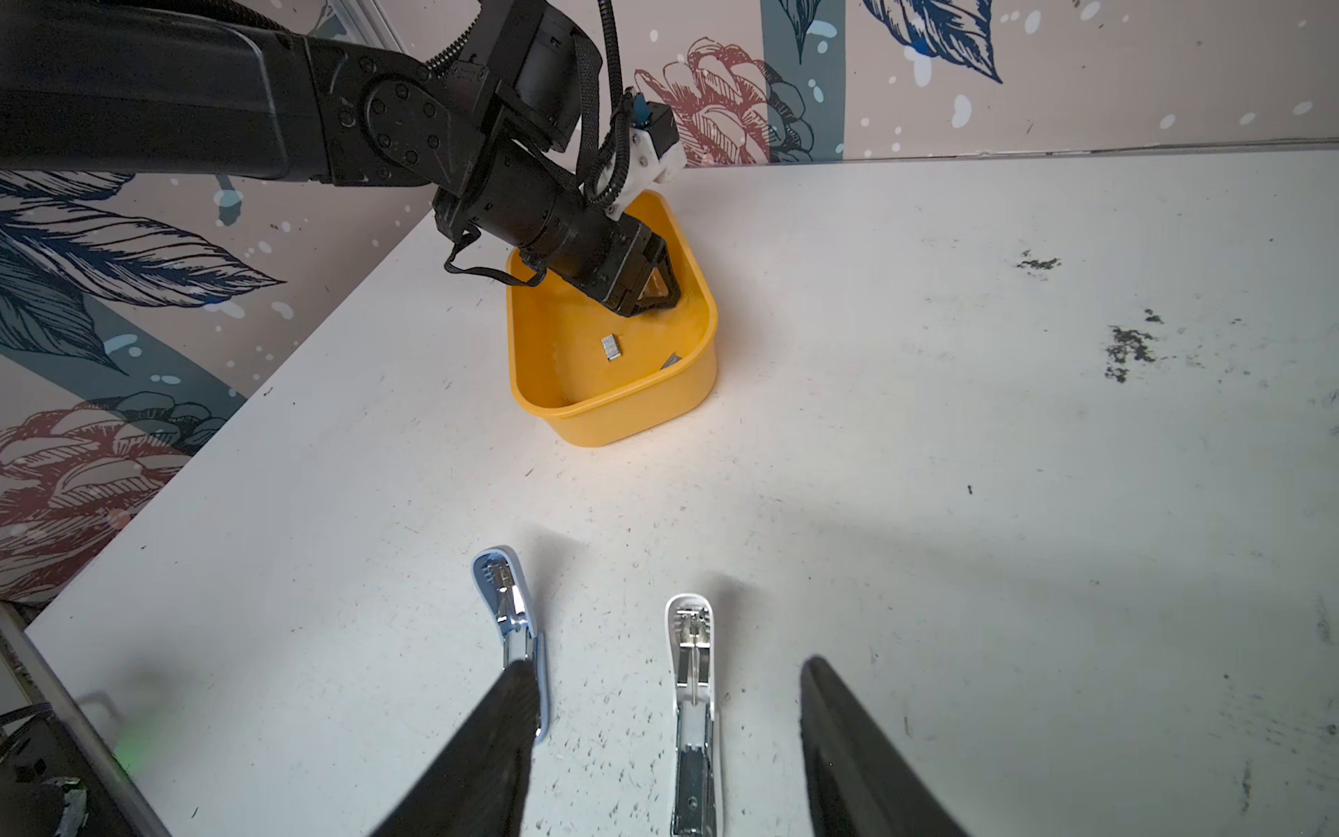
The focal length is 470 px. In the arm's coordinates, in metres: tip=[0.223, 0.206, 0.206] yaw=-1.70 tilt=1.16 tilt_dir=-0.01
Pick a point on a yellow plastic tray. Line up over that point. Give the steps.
Yellow plastic tray: at (621, 396)
Where the gripper would land: (770, 761)
Error right in the image ≈ -0.066 m
Error up in the image ≈ 0.190 m
Image right, in the arm's axes = (cos(yaw), sin(yaw)) = (cos(-1.70), sin(-1.70)) = (-0.129, -0.992)
Image up, in the arm's axes = (-sin(yaw), cos(yaw)) = (0.992, -0.129)
Move = error right · image right + error up · image up = -0.066 · (-0.129, -0.992) + 0.190 · (0.992, -0.129) = (0.197, 0.041) m
Goal = tip + move = (0.223, 0.206) + (0.197, 0.041) = (0.420, 0.247) m
Length of the move = √(0.197² + 0.041²) = 0.201 m
Lined up before moving (within 0.02 m)? 0.201 ≥ 0.02, so no
